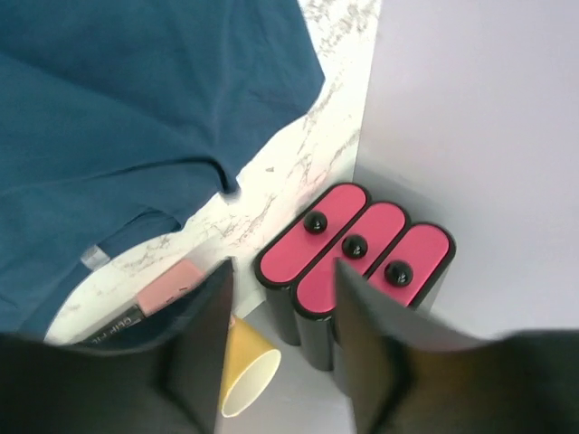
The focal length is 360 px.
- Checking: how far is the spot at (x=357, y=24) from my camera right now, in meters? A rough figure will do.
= 0.37
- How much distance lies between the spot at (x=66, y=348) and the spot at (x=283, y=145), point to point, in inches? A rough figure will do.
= 14
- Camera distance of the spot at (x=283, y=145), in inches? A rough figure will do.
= 15
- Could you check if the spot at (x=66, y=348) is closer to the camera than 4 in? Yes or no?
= yes
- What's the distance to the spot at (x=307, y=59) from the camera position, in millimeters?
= 301
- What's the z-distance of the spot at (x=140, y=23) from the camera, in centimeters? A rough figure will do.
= 21
